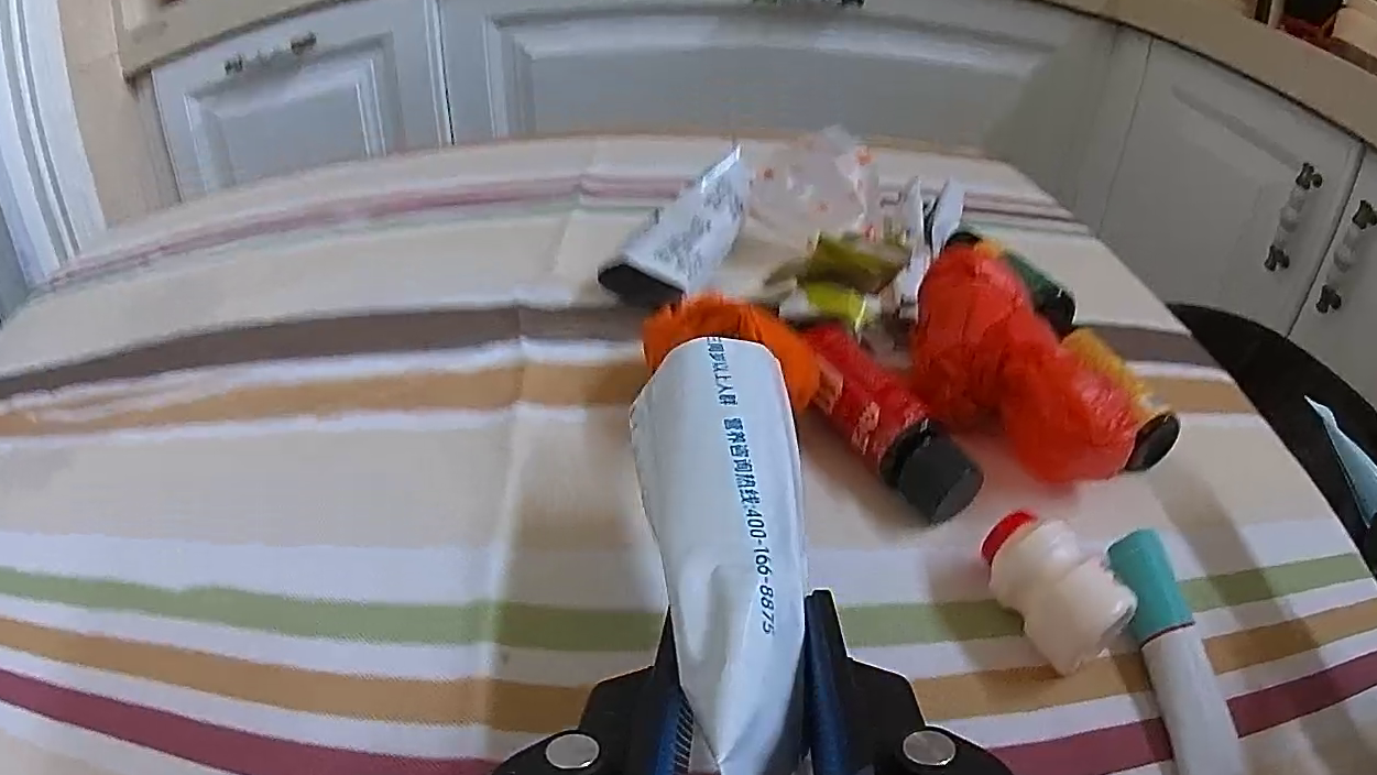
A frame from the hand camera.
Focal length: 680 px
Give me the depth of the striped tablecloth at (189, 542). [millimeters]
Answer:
154 millimeters.
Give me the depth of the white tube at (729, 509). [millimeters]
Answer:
109 millimeters.
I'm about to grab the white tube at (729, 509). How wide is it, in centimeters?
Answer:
2.3 centimeters.
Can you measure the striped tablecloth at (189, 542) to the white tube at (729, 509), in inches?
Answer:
6.9 inches.
